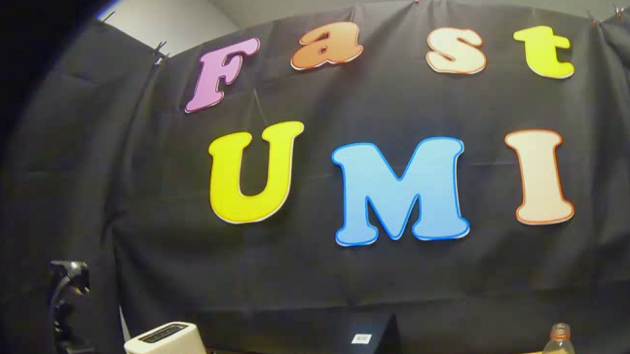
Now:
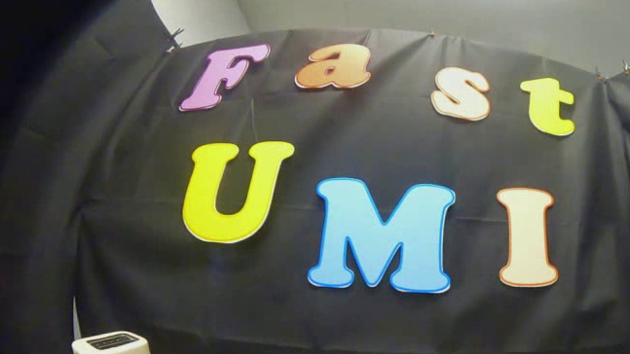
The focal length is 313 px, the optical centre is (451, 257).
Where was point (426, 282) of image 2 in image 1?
[446, 229]
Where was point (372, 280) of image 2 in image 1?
[395, 233]
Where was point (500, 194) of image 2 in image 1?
[508, 139]
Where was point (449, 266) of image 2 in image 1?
[466, 211]
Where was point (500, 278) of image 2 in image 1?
[517, 218]
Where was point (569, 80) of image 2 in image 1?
[562, 26]
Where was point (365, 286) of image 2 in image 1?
[390, 240]
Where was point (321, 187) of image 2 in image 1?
[336, 155]
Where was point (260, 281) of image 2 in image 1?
[293, 250]
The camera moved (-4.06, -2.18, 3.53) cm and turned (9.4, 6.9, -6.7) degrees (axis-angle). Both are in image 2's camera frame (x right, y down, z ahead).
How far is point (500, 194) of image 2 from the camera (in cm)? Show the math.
Match in image 1: (508, 139)
Lens distortion: too large to triangulate
Depth ≈ 76.6 cm
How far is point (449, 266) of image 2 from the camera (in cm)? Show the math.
Match in image 1: (466, 211)
Lens distortion: too large to triangulate
Depth ≈ 71.8 cm
